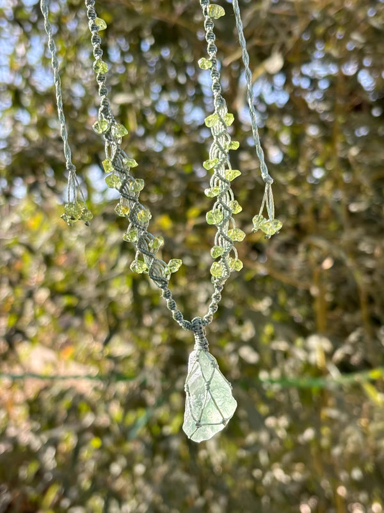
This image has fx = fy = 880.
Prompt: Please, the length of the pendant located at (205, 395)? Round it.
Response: approx. 4 cm

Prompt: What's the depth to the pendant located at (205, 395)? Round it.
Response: approx. 31 cm

